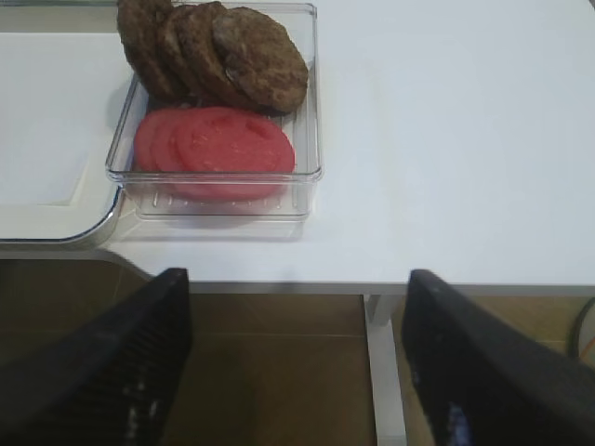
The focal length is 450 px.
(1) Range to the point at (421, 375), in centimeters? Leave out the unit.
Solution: 10.8
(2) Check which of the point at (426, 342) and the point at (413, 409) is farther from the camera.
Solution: point at (413, 409)
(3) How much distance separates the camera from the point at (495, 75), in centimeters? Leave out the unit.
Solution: 41.8
